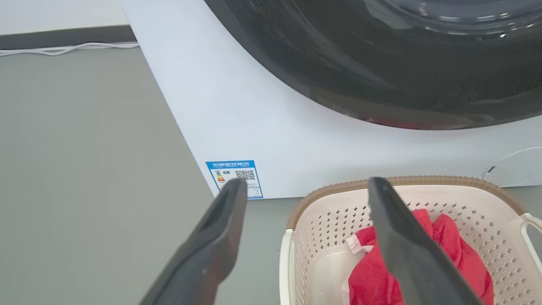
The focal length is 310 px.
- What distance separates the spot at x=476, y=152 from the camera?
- About 401 millimetres.
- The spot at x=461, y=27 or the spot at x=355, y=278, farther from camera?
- The spot at x=355, y=278 is the more distant one.
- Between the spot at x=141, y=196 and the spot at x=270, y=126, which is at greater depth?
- The spot at x=141, y=196, by depth.
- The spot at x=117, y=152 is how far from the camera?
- Its depth is about 667 millimetres.
